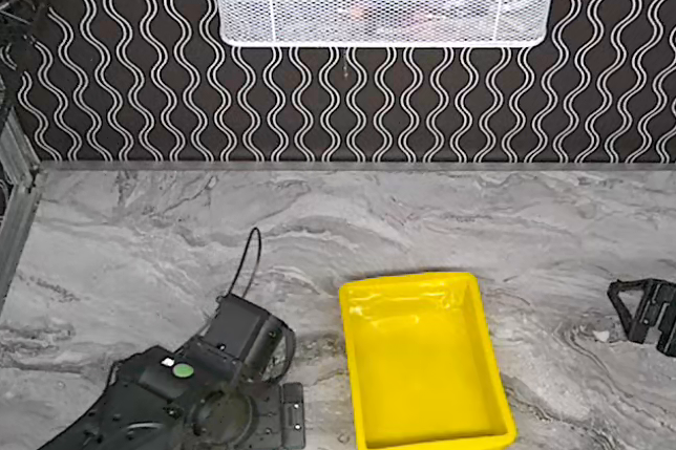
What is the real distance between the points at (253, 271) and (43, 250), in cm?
31.3
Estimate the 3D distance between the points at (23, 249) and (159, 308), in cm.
23.7
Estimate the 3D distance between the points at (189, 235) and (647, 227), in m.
0.677
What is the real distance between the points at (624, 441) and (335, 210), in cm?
51.7
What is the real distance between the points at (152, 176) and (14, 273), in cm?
24.7
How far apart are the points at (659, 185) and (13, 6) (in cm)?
94.0
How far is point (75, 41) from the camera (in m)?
1.103
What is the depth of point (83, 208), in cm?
118.3
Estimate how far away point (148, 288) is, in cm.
109.3
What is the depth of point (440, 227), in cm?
115.7
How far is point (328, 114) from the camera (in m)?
1.204
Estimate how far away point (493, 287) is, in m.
1.089
